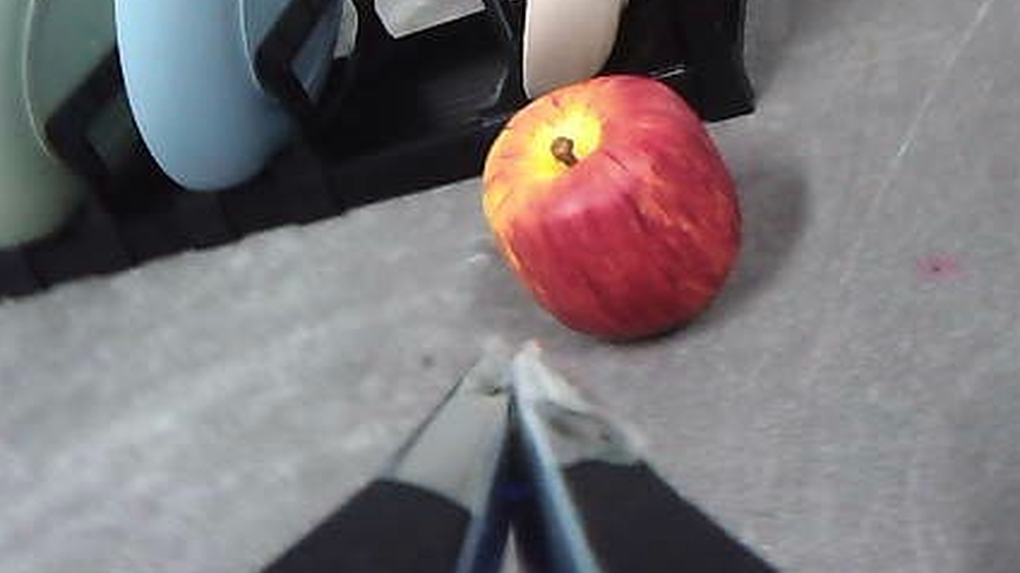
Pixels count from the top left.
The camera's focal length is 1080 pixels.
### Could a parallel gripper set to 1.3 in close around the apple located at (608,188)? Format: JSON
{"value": false}

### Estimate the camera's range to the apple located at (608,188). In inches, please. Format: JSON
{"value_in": 11.1}

